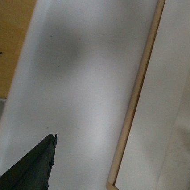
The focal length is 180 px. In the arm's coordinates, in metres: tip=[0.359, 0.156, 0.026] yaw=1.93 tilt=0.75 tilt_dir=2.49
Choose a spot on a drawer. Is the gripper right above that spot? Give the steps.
Drawer: pixel (83, 74)
Where the gripper would land: (43, 100)
Offset right in the picture ~ 0.051 m
Offset up in the picture ~ 0.028 m
Picture right, in the arm's axes = (cos(yaw), sin(yaw)) = (cos(1.93), sin(1.93)) = (-0.352, 0.936)
Picture up, in the arm's axes = (-sin(yaw), cos(yaw)) = (-0.936, -0.352)
Move = offset right * picture right + offset up * picture up = 0.051 * (-0.352, 0.936) + 0.028 * (-0.936, -0.352) = (-0.044, 0.038) m
Goal = tip + move = (0.359, 0.156) + (-0.044, 0.038) = (0.315, 0.194) m
Distance to move = sqrt((-0.044)**2 + 0.038**2) = 0.058 m
Lined up (within 0.02 m)? 0.058 >= 0.02, so no
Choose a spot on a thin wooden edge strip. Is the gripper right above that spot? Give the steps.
Thin wooden edge strip: pixel (137, 97)
Where the gripper would land: (43, 100)
Offset right in the picture ~ 0.134 m
Offset up in the picture ~ -0.007 m
Picture right, in the arm's axes = (cos(yaw), sin(yaw)) = (cos(1.93), sin(1.93)) = (-0.352, 0.936)
Picture up, in the arm's axes = (-sin(yaw), cos(yaw)) = (-0.936, -0.352)
Move = offset right * picture right + offset up * picture up = 0.134 * (-0.352, 0.936) + (-0.007) * (-0.936, -0.352) = (-0.041, 0.128) m
Goal = tip + move = (0.359, 0.156) + (-0.041, 0.128) = (0.318, 0.284) m
Distance to move = sqrt((-0.041)**2 + 0.128**2) = 0.134 m
Lined up (within 0.02 m)? 0.134 >= 0.02, so no
